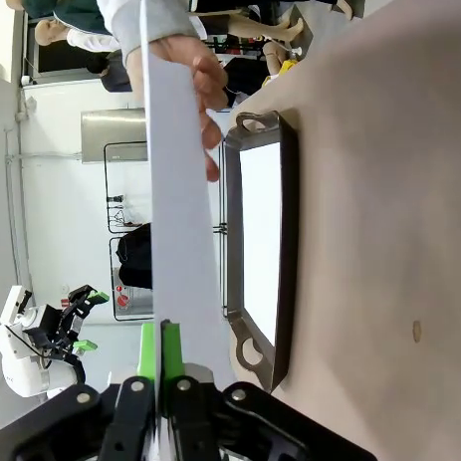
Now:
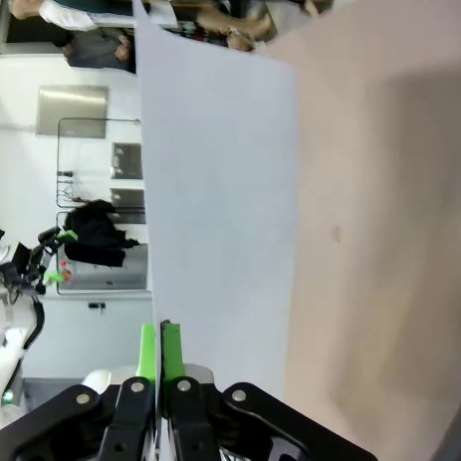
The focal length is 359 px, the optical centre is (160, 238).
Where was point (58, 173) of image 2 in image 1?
[107, 199]
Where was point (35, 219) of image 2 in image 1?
[88, 247]
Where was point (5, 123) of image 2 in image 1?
[50, 152]
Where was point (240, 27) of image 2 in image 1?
[273, 34]
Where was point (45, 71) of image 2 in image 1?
[85, 97]
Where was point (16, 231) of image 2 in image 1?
[70, 259]
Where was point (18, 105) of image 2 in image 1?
[61, 133]
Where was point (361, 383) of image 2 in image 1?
out of view
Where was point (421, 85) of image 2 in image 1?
out of view
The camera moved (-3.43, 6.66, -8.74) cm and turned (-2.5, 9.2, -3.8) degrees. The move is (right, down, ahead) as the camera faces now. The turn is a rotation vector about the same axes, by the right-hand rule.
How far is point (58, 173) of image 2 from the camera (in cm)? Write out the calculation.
Match in image 1: (107, 199)
Lens distortion: small
With the camera's turn undone = (107, 199) rotated by (2.5, -9.2, 3.8) degrees = (49, 176)
Parallax in x = 49 − 58 = -9 px, too small to triangulate
Depth by eye ≈ 419.6 cm
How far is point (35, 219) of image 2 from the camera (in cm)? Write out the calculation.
Match in image 1: (88, 247)
Lens distortion: too large to triangulate
Depth by eye ≈ 427.8 cm
